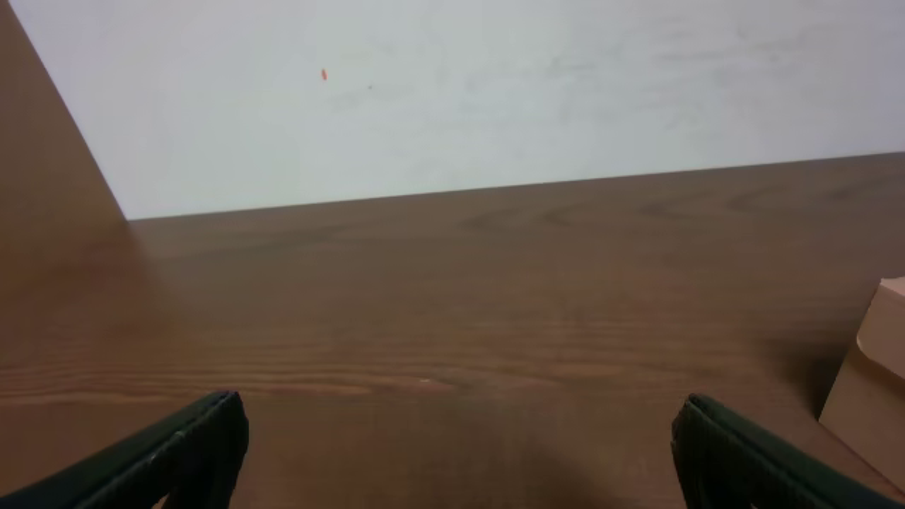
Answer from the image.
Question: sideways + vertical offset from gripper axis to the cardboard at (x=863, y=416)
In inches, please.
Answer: 8.4 inches to the right / 4.3 inches down

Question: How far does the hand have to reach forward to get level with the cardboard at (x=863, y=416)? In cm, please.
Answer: 10.8 centimeters

